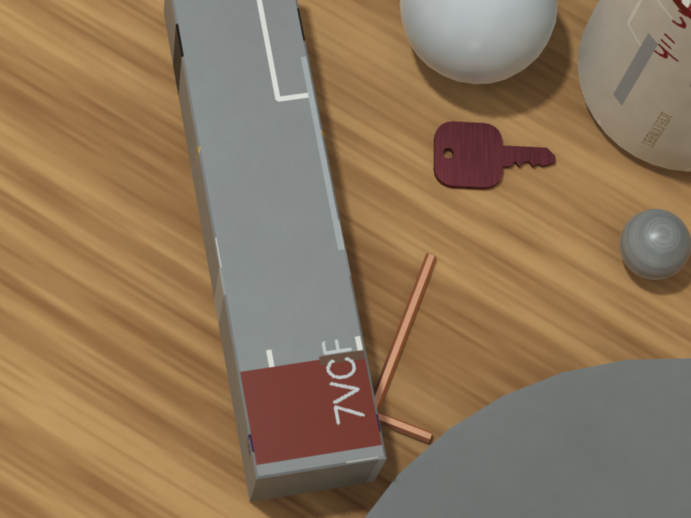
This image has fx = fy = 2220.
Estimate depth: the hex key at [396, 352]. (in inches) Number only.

30.9

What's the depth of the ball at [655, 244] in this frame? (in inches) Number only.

30.9

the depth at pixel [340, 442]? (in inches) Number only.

29.0

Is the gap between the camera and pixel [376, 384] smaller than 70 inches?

yep

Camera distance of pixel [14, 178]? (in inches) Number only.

31.3

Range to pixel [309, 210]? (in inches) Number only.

30.0

